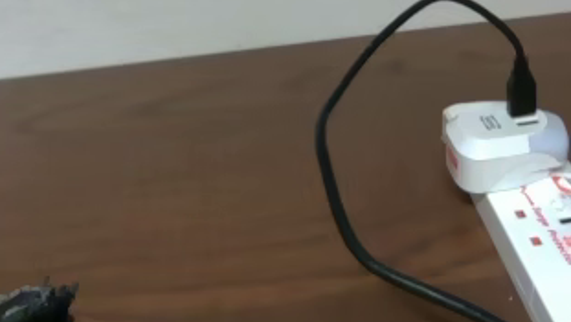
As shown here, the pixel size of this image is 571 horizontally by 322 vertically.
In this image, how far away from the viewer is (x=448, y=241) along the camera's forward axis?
351mm

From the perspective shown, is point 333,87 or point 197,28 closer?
point 333,87

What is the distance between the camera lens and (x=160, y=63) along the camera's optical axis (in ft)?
2.041

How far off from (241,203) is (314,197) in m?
0.050

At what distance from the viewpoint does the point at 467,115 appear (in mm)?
349

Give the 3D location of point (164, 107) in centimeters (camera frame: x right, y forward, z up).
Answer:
(-10.6, 54.4, 4.8)

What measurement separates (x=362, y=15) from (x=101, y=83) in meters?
0.268

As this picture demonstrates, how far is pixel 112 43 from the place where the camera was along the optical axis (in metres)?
0.616

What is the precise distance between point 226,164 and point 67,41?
0.873 feet

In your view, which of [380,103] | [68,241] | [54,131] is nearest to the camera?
[68,241]

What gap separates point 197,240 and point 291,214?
0.061 m

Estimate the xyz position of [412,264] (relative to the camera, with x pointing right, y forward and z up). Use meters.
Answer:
(0.074, 0.341, -0.059)

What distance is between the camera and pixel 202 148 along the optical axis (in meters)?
0.477

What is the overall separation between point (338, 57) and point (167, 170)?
0.216 m

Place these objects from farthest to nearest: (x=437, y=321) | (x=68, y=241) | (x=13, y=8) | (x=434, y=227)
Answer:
(x=13, y=8) → (x=68, y=241) → (x=434, y=227) → (x=437, y=321)

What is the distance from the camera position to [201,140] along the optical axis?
48.6 centimetres

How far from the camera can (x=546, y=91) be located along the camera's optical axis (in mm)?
475

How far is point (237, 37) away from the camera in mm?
617

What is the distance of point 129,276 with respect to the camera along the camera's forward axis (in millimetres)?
368

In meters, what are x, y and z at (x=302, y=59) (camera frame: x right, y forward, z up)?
(0.018, 0.589, 0.100)

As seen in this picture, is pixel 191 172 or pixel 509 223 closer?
pixel 509 223

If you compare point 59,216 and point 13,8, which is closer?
point 59,216

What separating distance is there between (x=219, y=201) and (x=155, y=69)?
24.7 cm
